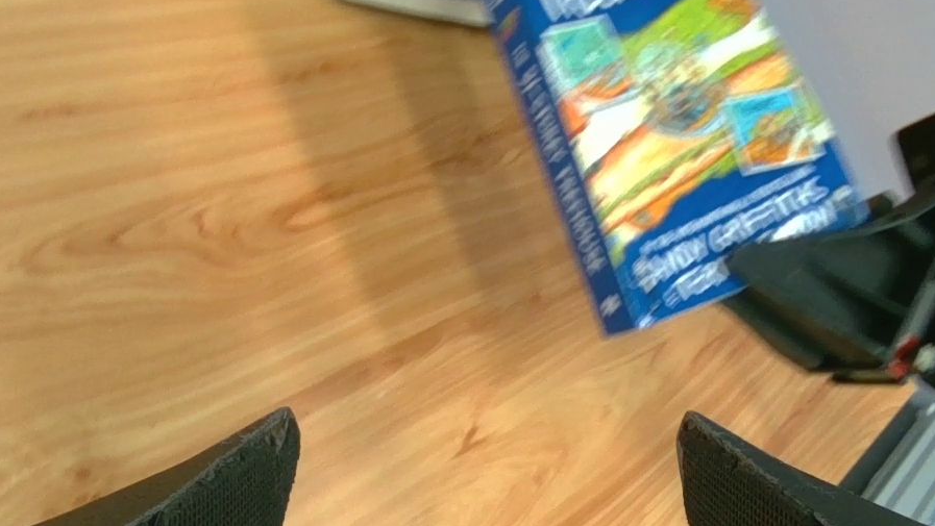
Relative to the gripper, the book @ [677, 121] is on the right.
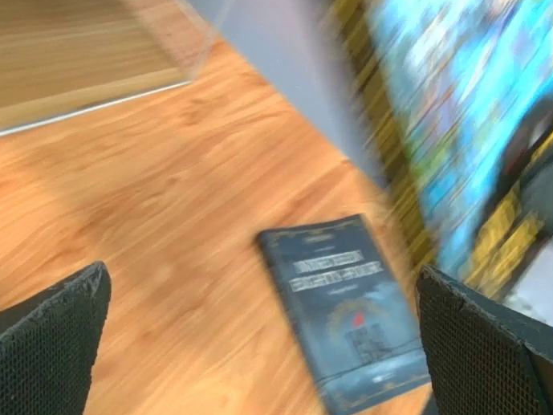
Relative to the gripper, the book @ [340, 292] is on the right.
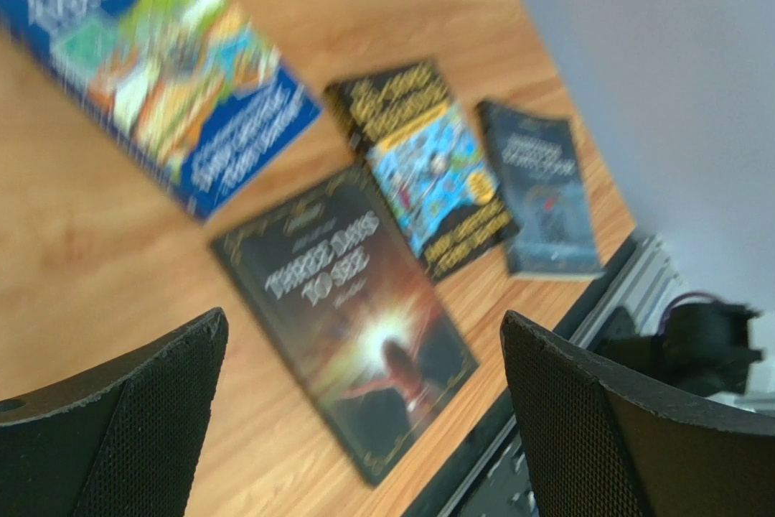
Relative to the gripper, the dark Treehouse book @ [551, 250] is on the right.
